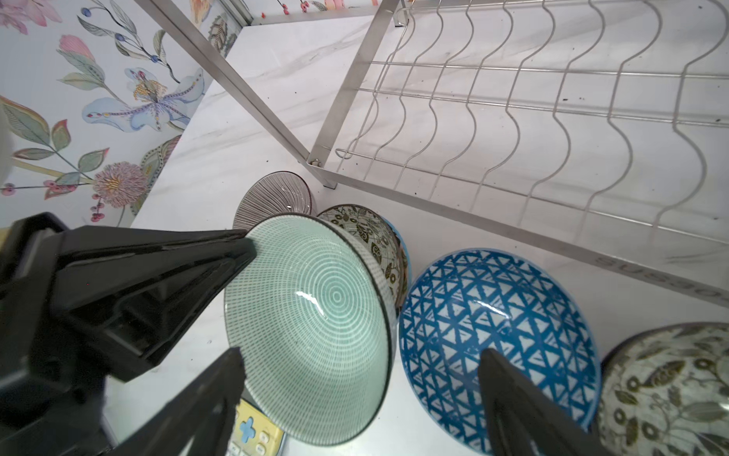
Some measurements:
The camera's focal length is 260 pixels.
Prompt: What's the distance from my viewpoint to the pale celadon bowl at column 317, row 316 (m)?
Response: 0.179m.

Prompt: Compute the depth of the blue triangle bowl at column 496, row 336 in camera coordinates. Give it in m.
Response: 0.217m.

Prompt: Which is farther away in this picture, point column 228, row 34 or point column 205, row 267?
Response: Point column 228, row 34.

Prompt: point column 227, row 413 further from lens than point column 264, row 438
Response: No.

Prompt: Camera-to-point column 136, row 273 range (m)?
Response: 0.119m.

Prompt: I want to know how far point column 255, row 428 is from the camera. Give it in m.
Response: 0.285m.

